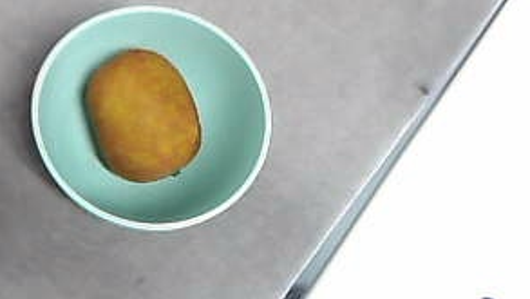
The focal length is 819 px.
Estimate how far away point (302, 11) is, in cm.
51.1
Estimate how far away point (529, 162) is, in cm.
48.8
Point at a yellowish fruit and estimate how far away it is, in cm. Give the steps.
Location: (141, 115)
Edge pixels: (124, 50), (160, 178)
Apparent size = sqrt((160 - 124)**2 + (178 - 50)**2) = 133 px
Physical size ~ 7.1 cm
Distance = focal length * physical size / apparent size = 819 * 7.1 / 133 = 43.7 cm
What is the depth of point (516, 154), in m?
0.49
